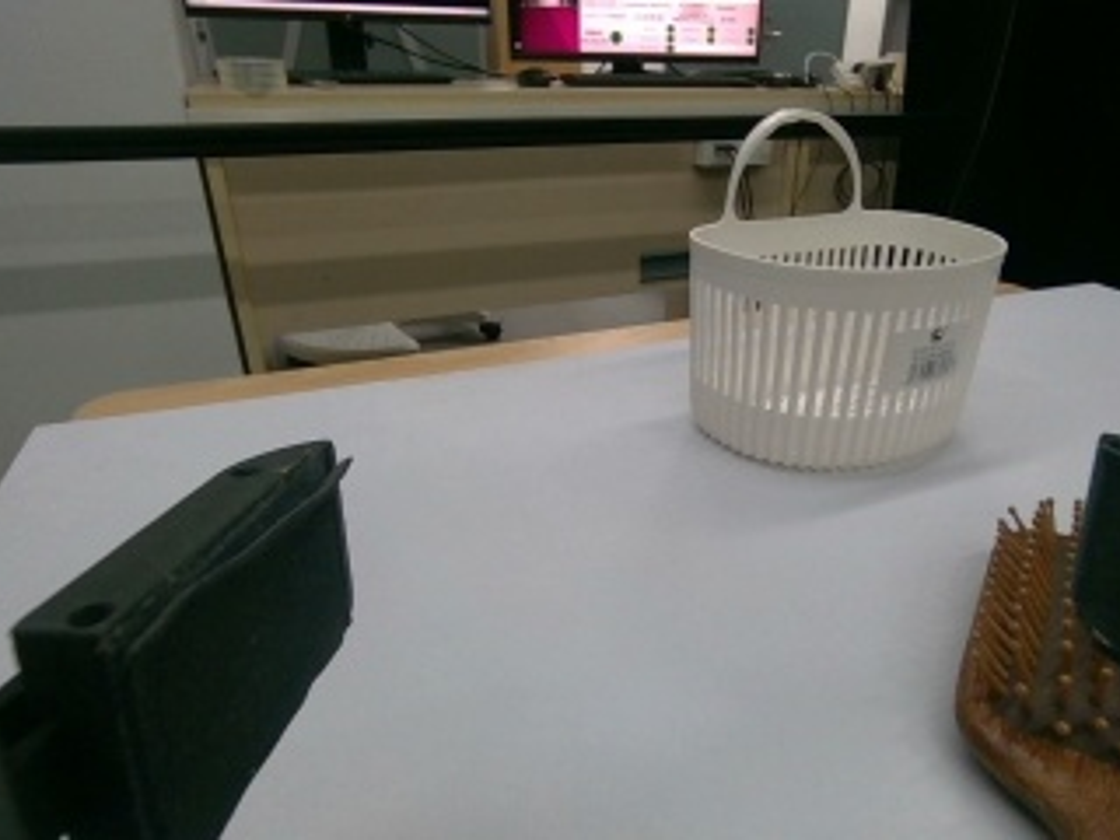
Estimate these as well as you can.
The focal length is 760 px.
Measured across, the basket near x=845, y=295 comes to 5.6 inches.
The distance between the lens and the basket near x=845, y=295 is 12.6 inches.
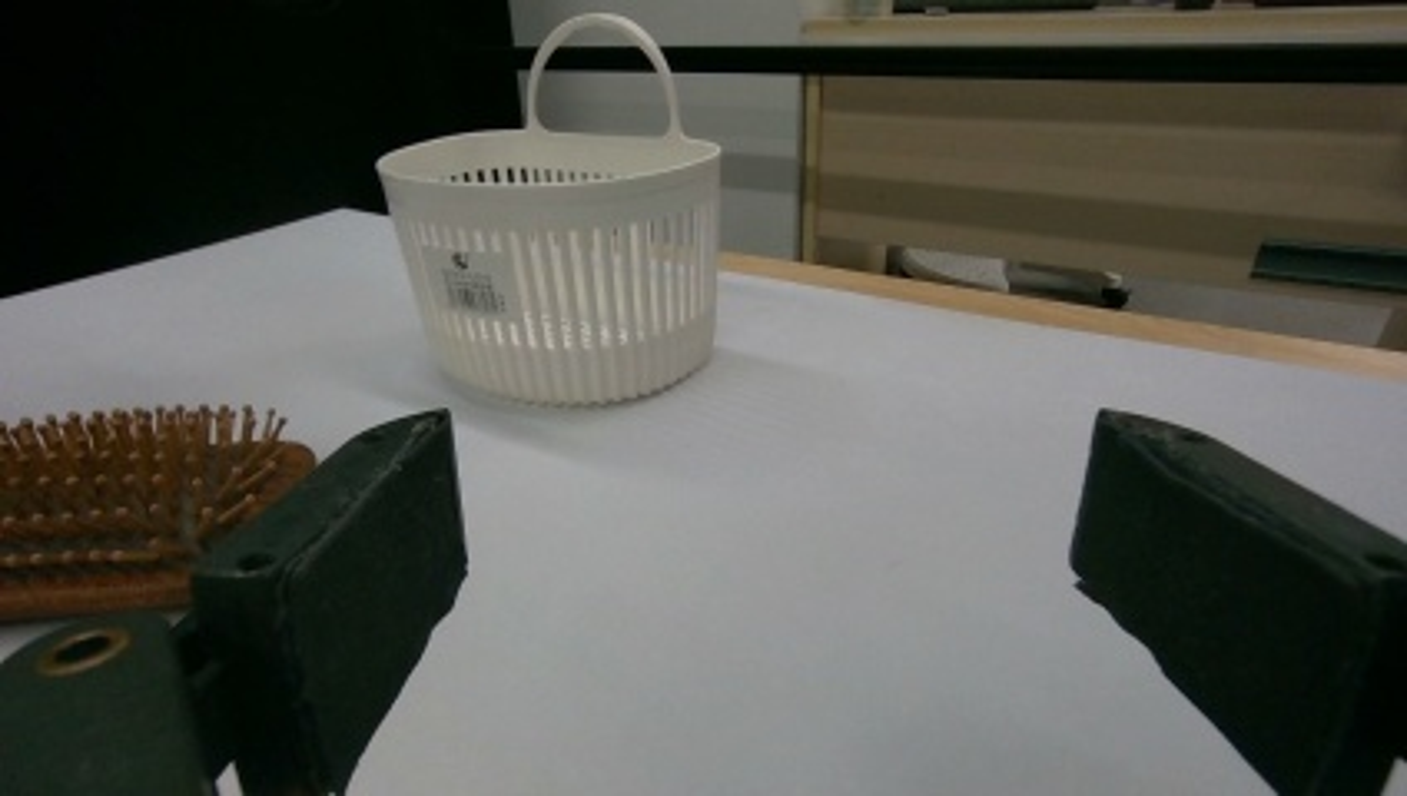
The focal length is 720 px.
The distance between the lens and the hairbrush near x=134, y=485 is 9.0 inches.
